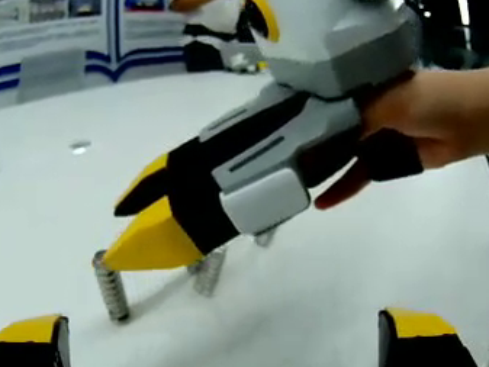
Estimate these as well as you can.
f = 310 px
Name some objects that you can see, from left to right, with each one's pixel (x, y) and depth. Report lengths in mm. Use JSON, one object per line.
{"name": "gray mesh chair", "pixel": [42, 76], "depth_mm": 1514}
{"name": "metal spring", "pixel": [109, 282], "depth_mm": 171}
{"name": "metal spring", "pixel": [206, 273], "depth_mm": 232}

